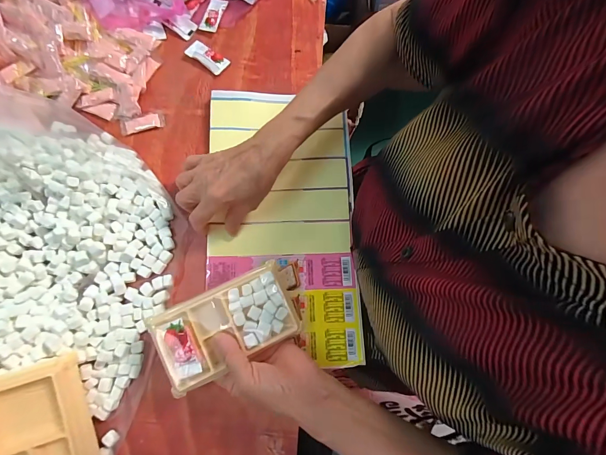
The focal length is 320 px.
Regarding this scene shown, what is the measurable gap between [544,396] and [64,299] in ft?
1.390

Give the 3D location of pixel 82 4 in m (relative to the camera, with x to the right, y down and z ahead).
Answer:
(-0.285, -0.289, 0.397)

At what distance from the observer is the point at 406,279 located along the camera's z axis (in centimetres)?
26.1

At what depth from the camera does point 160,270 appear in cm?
35.9

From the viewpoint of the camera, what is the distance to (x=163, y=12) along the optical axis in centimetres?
41.0

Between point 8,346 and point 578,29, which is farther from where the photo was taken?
point 8,346

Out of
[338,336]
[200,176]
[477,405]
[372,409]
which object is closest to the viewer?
[477,405]

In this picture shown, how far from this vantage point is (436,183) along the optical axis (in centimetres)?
25.0

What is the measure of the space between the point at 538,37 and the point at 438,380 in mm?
239

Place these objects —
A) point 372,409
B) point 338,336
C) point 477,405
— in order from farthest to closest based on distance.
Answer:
point 338,336
point 372,409
point 477,405

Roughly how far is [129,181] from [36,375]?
213 millimetres

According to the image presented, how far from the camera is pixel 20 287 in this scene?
1.102 feet

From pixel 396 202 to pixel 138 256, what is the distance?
0.288m

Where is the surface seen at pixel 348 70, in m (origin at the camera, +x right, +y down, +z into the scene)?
(0.047, -0.162, 0.323)

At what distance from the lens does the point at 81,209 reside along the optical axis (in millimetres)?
359

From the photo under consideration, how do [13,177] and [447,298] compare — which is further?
[13,177]

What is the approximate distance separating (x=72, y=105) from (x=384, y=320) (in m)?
0.449

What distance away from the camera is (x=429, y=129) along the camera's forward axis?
254mm

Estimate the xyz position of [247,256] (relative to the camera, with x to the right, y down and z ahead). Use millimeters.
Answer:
(-66, 34, 372)

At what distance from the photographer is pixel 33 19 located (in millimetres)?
384

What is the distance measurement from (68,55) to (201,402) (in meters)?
0.456

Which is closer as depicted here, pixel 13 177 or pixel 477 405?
pixel 477 405

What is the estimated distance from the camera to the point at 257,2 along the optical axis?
1.438 feet
